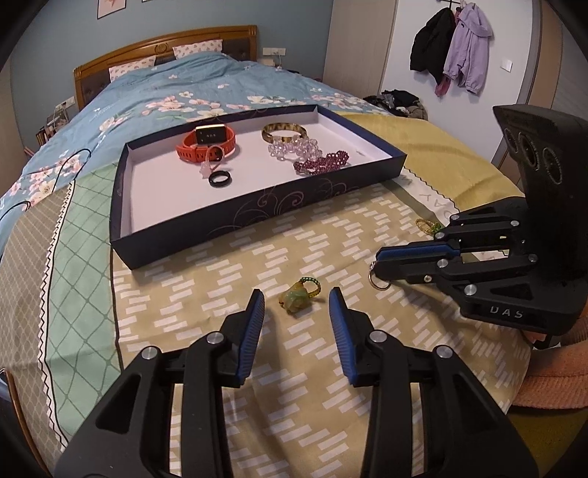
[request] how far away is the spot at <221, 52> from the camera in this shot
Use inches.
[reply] It's about 55.8 inches away.
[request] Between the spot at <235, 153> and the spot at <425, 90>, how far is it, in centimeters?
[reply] Around 181.7 centimeters.
